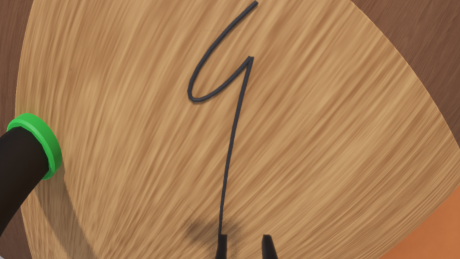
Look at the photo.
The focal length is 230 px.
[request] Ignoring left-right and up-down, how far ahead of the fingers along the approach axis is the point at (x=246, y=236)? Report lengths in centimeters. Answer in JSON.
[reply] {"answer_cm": 11.5}
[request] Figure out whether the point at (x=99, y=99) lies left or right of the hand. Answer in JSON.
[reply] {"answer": "left"}
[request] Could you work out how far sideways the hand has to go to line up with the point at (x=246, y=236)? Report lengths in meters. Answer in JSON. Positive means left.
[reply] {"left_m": -0.016}
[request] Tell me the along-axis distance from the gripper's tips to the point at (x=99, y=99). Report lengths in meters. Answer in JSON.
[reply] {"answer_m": 0.123}
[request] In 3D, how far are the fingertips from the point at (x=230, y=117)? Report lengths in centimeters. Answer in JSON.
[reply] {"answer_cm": 12.2}
